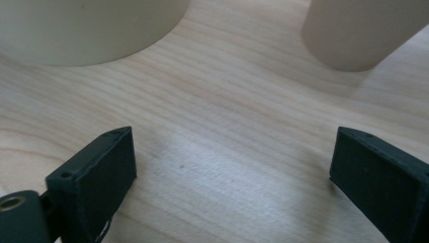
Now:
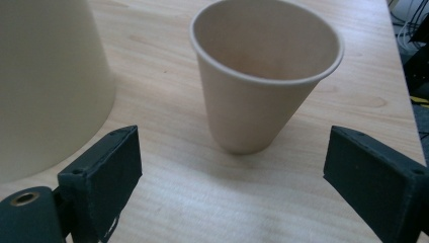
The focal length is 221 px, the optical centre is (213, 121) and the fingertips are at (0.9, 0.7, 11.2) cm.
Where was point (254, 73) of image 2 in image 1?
out of view
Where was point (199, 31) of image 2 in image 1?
out of view
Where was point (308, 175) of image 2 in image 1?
[427, 102]
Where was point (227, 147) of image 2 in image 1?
[325, 60]
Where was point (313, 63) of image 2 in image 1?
out of view
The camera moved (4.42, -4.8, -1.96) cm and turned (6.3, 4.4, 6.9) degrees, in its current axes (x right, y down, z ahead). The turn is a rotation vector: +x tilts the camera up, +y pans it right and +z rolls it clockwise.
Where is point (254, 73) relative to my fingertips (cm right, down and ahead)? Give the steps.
Same point in image 1: out of view, so can't triangulate
Depth ≈ 16.7 cm
Right of the camera = (x - centre x) × depth / focal length = (254 - 213) × 16.7 / 221 = 3.1 cm
Down from the camera = (y - centre y) × depth / focal length = (73 - 121) × 16.7 / 221 = -3.6 cm
From the fingertips = (right, down, depth) - fingertips = (3.1, -3.6, 16.7) - (0.9, 0.7, 11.2) = (2.2, -4.3, 5.5) cm
Between the fingers? no
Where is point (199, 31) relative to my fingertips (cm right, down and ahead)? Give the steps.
Same point in image 1: out of view, so can't triangulate
Depth ≈ 11.9 cm
Right of the camera = (x - centre x) × depth / focal length = (199 - 213) × 11.9 / 221 = -0.8 cm
Down from the camera = (y - centre y) × depth / focal length = (31 - 121) × 11.9 / 221 = -4.8 cm
From the fingertips = (right, down, depth) - fingertips = (-0.8, -4.8, 11.9) - (0.9, 0.7, 11.2) = (-1.7, -5.5, 0.7) cm
Between the fingers? no
